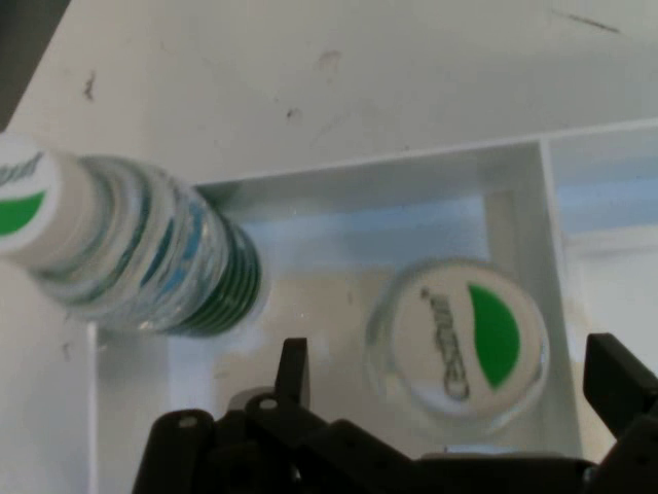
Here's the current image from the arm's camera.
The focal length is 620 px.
Q1. If I drew a straight line from the spot at (x=570, y=144) to the spot at (x=234, y=116), how long would it be, in cm? A rough figure will do. Just the number.
A1. 19

Q2. Looking at this photo, is the white box near (x=411, y=170) farther from the camera than the spot at (x=501, y=385)? (Y/N)
A2. Y.

Q3. the depth at the spot at (x=213, y=311), in cm? A rough figure will do. Just the number.
A3. 25

Q4. Between the spot at (x=403, y=182) and the spot at (x=411, y=118), which is further from where the shot was taken?
A4. spot at (x=411, y=118)

Q5. how far away is the spot at (x=234, y=116) from the camera in this shot
Measure in cm. A rough figure will do. Just the number.
A5. 36

Q6. Is the spot at (x=133, y=77) less than 60 centimeters away from where the picture was taken? (Y/N)
A6. Y.

Q7. Kindly provide the distance between the white box near (x=411, y=170) and the spot at (x=213, y=311). Measure in cm. A rough figure will do. Just the number.
A7. 10

